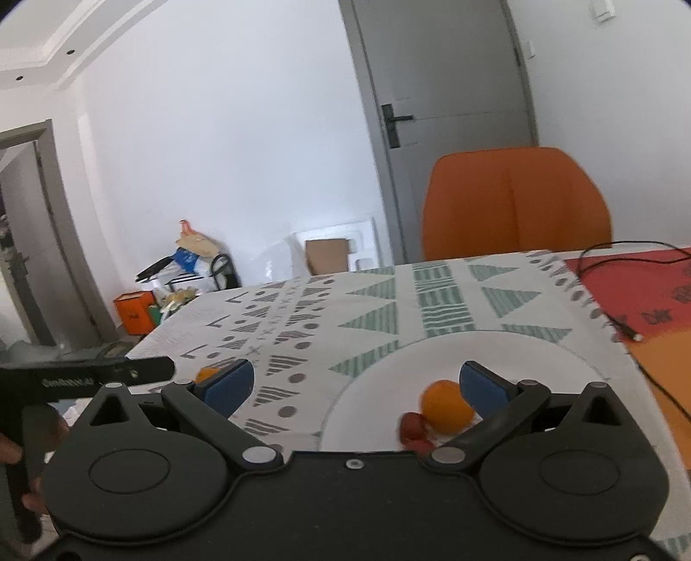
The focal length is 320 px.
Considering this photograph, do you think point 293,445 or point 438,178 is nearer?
point 293,445

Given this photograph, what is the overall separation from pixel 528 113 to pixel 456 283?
4.903 feet

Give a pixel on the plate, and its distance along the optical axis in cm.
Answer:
(380,389), 24.9 cm

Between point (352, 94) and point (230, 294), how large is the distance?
4.441ft

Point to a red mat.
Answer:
[639, 294]

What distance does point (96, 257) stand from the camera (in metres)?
2.05

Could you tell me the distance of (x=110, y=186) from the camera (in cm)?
187.2

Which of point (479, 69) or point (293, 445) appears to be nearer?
point (293, 445)

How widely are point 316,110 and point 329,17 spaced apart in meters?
0.57

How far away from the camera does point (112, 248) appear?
2.11m

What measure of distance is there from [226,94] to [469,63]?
1.36 m

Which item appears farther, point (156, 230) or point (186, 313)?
point (156, 230)

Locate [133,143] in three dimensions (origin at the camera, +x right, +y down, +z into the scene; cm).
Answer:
(-156.4, -100.3, 171.1)

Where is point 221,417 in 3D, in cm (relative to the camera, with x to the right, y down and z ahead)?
(-3.2, 3.2, 6.8)

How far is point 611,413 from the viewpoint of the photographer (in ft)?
0.20

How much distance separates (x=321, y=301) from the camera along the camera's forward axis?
1.565ft

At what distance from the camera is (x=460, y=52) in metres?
1.27

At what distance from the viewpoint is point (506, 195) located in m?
0.70

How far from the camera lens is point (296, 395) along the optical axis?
0.992ft
